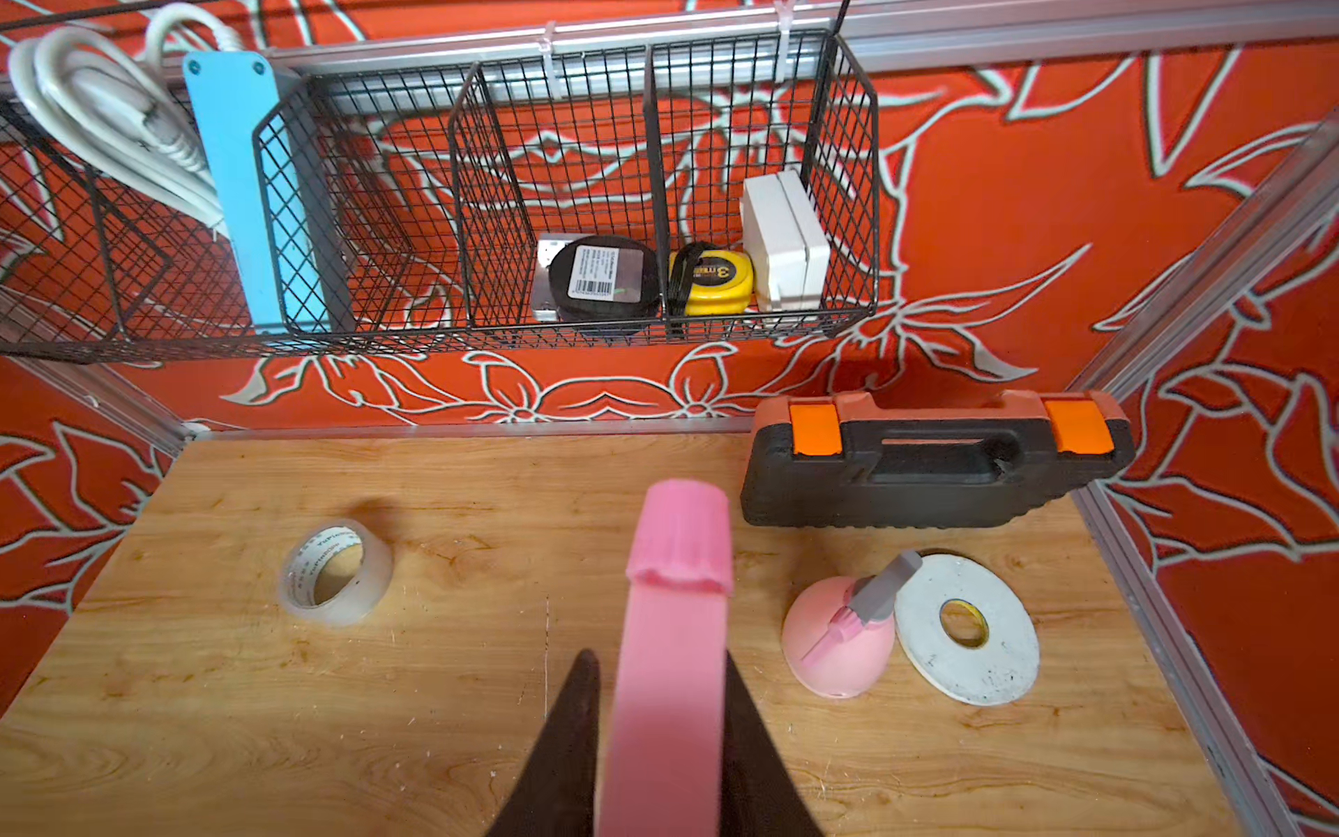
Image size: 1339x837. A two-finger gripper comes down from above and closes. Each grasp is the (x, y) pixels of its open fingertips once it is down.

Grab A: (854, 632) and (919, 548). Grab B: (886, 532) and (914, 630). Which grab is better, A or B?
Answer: B

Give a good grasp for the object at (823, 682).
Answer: [[842, 562], [905, 648]]

